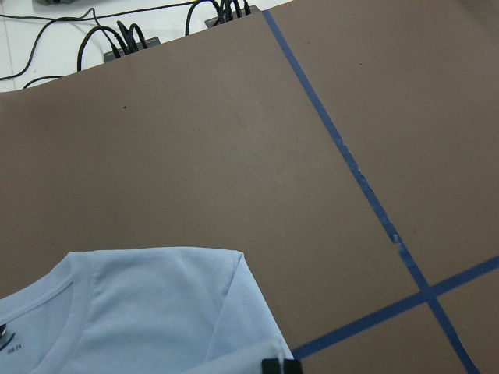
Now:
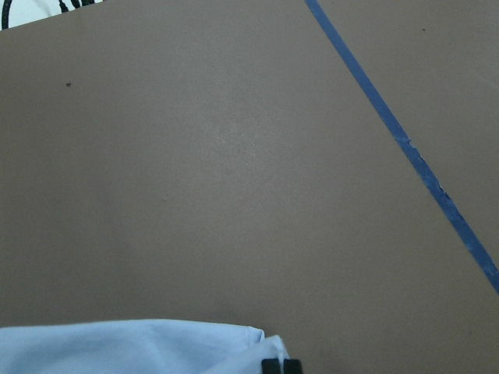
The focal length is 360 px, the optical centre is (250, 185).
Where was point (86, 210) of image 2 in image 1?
[138, 186]
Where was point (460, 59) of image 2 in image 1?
[384, 85]
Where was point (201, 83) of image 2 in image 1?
[209, 105]
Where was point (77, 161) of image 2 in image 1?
[132, 156]
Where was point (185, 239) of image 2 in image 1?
[198, 202]
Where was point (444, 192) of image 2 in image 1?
[362, 174]
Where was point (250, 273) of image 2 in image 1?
[237, 222]
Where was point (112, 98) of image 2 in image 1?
[152, 116]
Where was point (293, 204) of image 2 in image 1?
[265, 182]
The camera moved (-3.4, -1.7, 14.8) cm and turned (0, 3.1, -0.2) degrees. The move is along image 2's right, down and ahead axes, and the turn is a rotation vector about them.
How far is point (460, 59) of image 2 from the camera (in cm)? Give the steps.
Same point in image 1: (384, 85)
Lens distortion: small
Corrected for the turn = (384, 85) rotated by (0, -3.1, 0.2) degrees = (363, 87)
Shift in x = 363 - 460 = -97 px
Pixels from centre = 363 - 250 = 113 px
Depth = (focal length × move right - pixels from centre × move ahead) / shift = (360 × (-3.4) - 113 × 14.8) / (-97) = (-1224 - 1672.4) / (-97) = -2896.4 / (-97) = 29.9 cm
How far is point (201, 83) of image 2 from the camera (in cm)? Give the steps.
Same point in image 1: (209, 105)
Lens distortion: small
Corrected for the turn = (209, 105) rotated by (0, -3.1, 0.2) degrees = (189, 104)
Shift in y = 104 - 83 = 21 px
Pixels from centre = 104 - 185 = -81 px
Depth = (focal length × move down - pixels from centre × move ahead) / shift = (360 × (-1.7) - (-81) × 14.8) / 21 = (-612 - (-1198.8)) / 21 = 586.8 / 21 = 27.9 cm
